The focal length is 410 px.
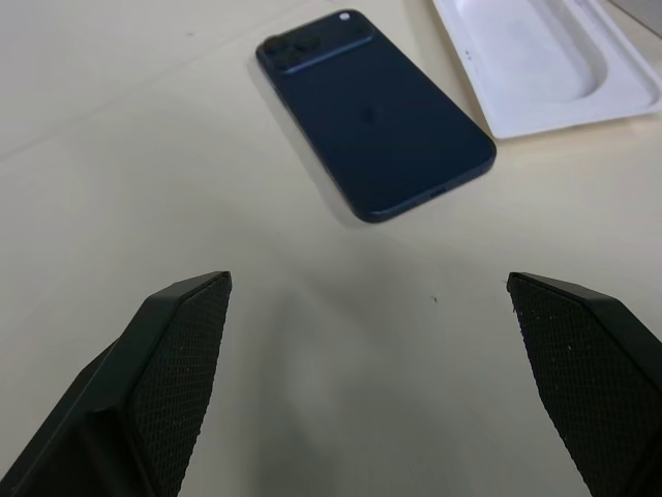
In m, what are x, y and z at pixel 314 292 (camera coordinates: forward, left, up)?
(0.150, 0.006, -0.016)

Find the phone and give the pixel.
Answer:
(379, 115)

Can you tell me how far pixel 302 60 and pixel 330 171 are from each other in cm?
7.4

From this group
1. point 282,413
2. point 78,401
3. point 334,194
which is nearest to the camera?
point 78,401

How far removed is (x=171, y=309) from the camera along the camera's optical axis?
7.1cm

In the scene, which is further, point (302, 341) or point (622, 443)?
point (302, 341)

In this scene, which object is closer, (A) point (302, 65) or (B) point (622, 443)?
(B) point (622, 443)

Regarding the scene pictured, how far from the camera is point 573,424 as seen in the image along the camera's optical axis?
77 mm

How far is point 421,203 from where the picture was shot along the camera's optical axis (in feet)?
0.54

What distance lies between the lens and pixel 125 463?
57 millimetres

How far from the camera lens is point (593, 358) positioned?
7.1 cm

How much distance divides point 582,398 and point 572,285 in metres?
0.02

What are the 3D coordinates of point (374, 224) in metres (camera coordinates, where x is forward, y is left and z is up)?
(0.163, -0.018, 0.010)

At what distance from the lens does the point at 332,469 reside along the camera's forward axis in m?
0.12

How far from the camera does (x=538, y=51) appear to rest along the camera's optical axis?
0.645ft

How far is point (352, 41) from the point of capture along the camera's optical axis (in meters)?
0.21

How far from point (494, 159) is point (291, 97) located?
0.10 metres
